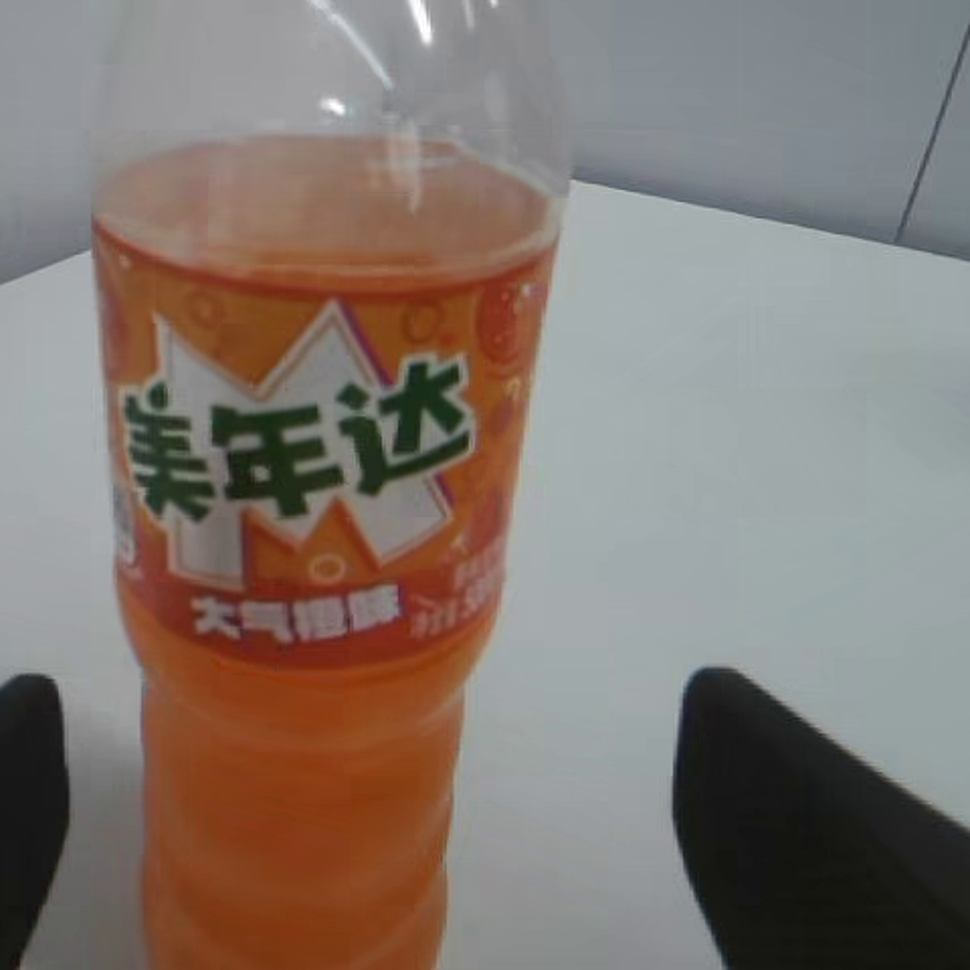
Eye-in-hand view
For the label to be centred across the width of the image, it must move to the right.
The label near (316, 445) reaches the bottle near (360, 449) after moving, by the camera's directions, 5 mm right, 0 mm down and 1 mm forward.
